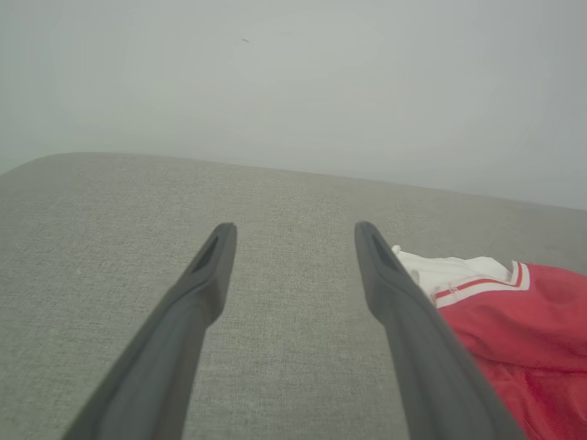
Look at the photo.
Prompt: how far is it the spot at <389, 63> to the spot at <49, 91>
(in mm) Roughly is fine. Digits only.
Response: 628

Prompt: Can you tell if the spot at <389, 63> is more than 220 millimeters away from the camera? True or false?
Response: true

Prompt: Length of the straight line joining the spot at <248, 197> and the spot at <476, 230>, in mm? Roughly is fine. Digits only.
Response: 288

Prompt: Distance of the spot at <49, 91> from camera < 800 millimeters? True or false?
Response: true

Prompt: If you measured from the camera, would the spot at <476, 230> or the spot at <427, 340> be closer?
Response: spot at <427, 340>

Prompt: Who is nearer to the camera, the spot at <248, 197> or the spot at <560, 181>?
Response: spot at <248, 197>

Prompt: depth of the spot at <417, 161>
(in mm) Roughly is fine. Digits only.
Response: 627

